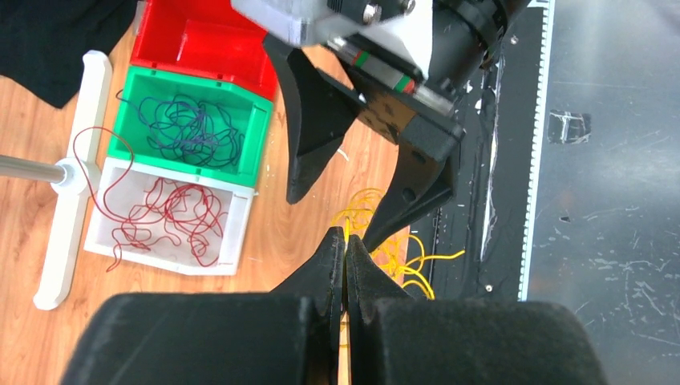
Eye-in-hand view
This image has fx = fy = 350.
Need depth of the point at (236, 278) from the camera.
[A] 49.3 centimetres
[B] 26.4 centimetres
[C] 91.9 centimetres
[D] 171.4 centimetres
A
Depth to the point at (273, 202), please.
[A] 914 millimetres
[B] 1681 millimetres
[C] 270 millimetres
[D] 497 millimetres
D
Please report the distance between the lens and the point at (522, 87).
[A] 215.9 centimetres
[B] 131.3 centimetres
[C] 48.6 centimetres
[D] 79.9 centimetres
C
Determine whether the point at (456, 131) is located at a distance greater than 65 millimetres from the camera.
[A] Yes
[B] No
A
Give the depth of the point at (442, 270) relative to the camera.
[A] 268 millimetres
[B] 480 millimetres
B
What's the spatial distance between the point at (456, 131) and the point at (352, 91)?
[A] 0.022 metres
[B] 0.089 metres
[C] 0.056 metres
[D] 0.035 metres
B
